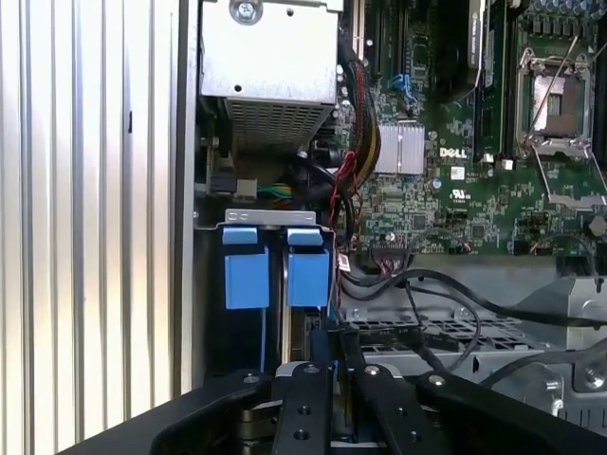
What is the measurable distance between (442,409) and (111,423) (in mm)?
331

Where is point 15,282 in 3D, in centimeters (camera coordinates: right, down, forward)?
(-23.7, 4.1, 30.7)

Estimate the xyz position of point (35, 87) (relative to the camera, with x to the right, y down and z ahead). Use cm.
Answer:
(-22.0, -11.9, 30.5)

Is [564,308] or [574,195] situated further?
[574,195]

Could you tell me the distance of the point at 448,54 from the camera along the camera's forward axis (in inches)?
11.56

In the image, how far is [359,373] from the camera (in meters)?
0.104

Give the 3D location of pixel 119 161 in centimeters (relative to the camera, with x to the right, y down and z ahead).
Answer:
(-15.6, -6.0, 31.8)

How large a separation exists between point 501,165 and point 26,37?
413 millimetres

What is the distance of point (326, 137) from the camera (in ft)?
1.030

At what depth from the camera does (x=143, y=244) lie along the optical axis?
1.059ft

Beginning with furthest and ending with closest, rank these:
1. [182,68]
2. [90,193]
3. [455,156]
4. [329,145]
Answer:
1. [455,156]
2. [90,193]
3. [329,145]
4. [182,68]

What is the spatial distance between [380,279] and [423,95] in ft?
0.547

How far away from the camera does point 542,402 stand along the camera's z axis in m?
0.213

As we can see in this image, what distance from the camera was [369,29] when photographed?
32.0cm

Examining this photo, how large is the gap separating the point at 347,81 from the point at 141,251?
218 millimetres

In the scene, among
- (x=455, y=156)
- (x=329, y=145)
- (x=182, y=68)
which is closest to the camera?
(x=182, y=68)

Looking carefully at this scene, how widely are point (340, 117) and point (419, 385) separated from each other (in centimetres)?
26.3

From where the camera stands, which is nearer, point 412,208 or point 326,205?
point 326,205

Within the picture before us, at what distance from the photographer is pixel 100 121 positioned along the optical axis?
12.38 inches

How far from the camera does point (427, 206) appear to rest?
33.7 centimetres

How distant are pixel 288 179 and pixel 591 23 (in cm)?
33.1

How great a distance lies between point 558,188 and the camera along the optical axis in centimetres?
35.6

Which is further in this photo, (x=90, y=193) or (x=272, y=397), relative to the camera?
(x=90, y=193)
